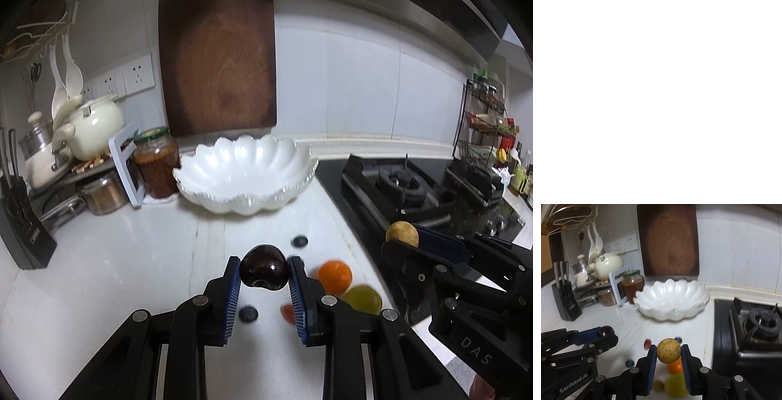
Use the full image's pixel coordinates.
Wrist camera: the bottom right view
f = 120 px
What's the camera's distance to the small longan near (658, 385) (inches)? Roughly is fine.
Roughly 7 inches

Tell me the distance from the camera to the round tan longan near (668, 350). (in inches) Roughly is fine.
Roughly 4 inches

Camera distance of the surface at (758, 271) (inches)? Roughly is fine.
Roughly 15 inches

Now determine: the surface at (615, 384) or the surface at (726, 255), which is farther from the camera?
The surface at (726, 255)

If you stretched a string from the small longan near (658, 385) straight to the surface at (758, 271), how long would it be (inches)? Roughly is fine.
Roughly 22 inches

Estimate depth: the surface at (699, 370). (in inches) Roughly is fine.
Roughly 3 inches

